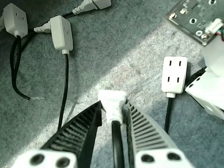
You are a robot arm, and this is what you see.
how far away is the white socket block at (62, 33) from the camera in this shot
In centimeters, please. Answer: The z-distance from the camera to the white socket block at (62, 33) is 23.2 cm.
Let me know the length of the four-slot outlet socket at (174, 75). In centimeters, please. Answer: Physically, the four-slot outlet socket at (174, 75) is about 5.2 cm in length.
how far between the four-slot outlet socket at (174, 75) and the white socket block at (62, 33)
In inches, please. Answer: The distance from the four-slot outlet socket at (174, 75) to the white socket block at (62, 33) is 6.7 in.
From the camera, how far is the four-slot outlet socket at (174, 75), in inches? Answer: Along the camera's viewing axis, the four-slot outlet socket at (174, 75) is 8.7 in out.
